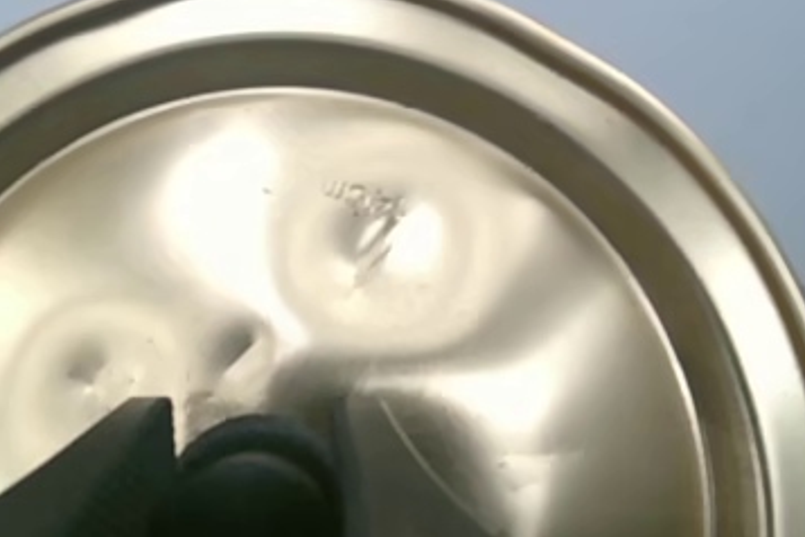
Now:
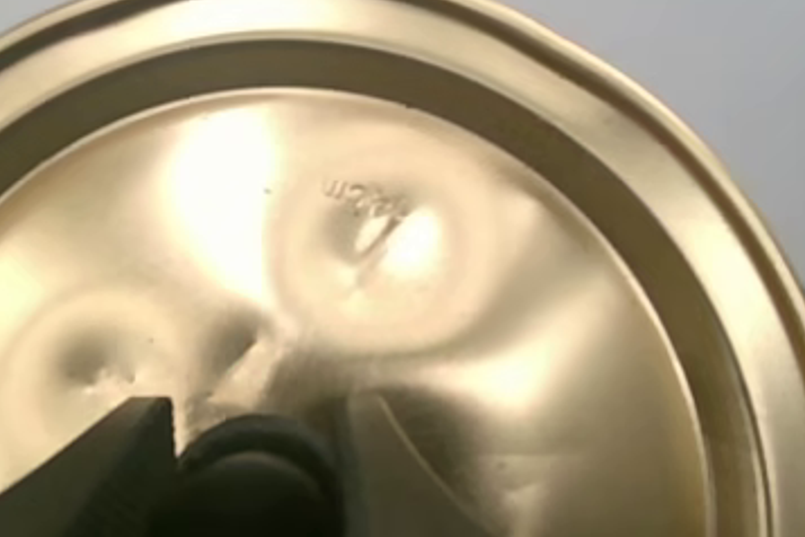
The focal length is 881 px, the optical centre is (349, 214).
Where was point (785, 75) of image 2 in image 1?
out of view
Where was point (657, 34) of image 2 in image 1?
out of view
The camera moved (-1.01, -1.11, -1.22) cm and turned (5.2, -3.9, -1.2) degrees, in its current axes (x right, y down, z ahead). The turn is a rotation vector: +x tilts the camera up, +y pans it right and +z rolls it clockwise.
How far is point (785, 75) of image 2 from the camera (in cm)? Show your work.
Match in image 1: out of view, so can't triangulate
Depth ≈ 35.6 cm
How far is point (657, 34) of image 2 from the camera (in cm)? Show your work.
Match in image 1: out of view, so can't triangulate
Depth ≈ 35.0 cm
